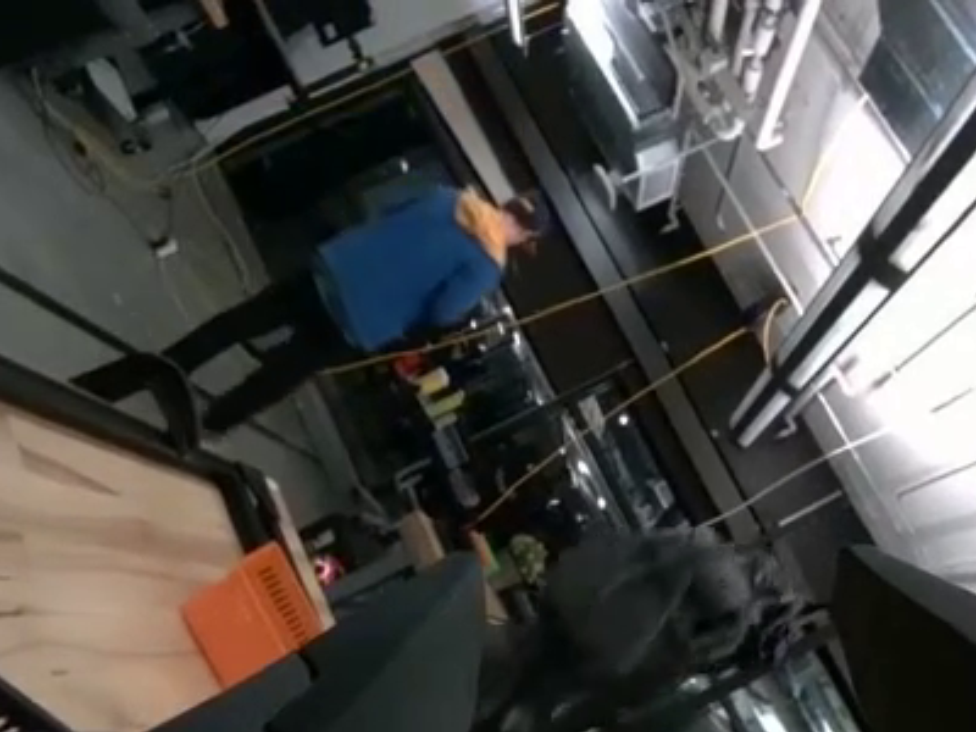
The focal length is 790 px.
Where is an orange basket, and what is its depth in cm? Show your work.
Position in the image: (250, 618)
Edge pixels: (200, 645), (298, 586)
Size in the image = sqrt((298 - 200)**2 + (645 - 586)**2) = 114 px
Physical size ~ 9.4 cm
Distance = focal length * physical size / size in the image = 790 * 9.4 / 114 = 65.1 cm
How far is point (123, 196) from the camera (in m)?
3.776
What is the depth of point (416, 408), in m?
4.612
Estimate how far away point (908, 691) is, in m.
0.085
